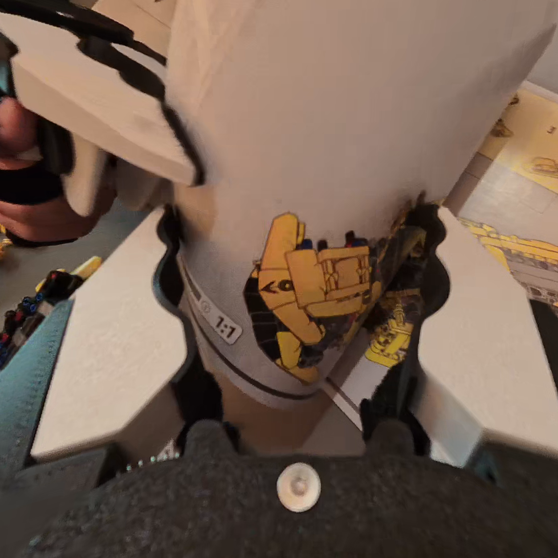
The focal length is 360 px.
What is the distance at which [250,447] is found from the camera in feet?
0.651

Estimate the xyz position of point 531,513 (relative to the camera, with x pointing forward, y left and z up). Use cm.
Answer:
(4.8, -3.3, -3.0)

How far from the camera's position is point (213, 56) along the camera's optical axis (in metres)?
0.091

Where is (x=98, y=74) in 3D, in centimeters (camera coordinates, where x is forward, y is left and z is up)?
(10.8, 5.5, 6.4)

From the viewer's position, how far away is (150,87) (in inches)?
5.31

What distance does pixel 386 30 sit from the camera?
3.45 inches

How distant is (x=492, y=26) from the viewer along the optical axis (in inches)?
3.92

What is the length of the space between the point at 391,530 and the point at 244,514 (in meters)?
0.019

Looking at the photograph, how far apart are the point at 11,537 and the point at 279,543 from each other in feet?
0.120

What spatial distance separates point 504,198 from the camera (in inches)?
6.43

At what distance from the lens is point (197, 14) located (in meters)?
0.088

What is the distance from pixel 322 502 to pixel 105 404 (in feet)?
0.136

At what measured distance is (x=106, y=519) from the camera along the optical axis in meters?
0.052

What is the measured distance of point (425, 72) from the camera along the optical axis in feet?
0.319

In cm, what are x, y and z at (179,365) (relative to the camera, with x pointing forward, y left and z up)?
(7.5, 1.9, -1.6)
